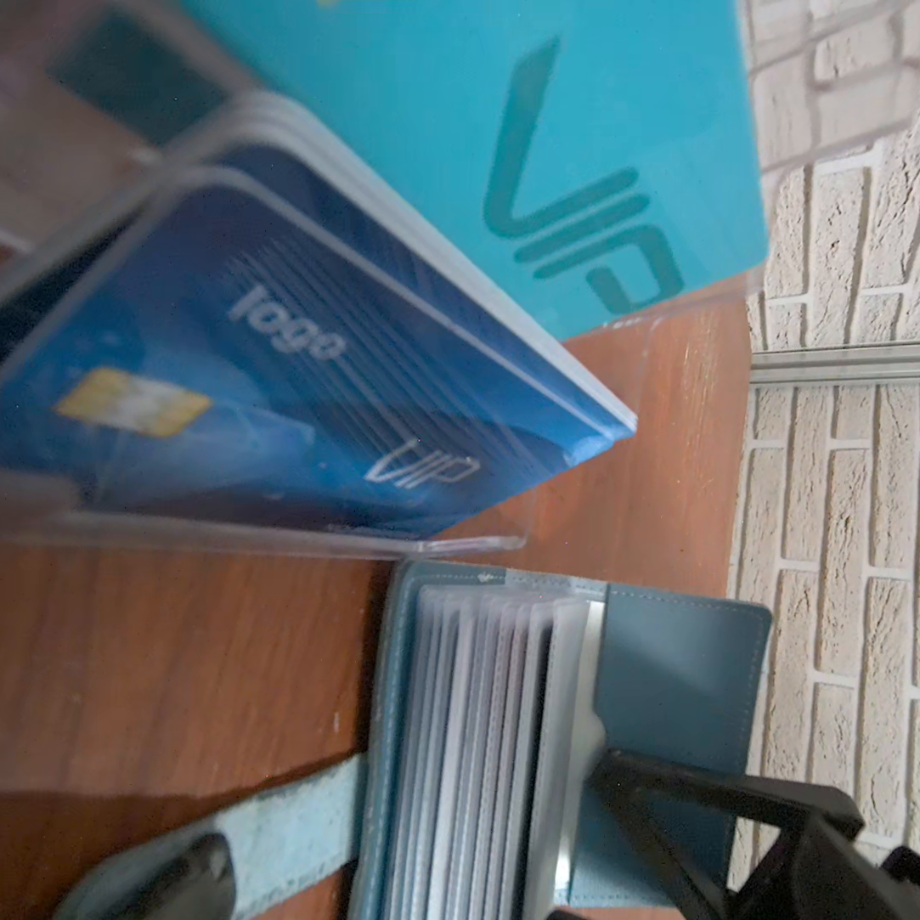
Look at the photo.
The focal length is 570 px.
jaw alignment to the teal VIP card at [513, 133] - right by 0.0 in, up by 3.8 in
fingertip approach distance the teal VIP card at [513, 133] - 0.5 in
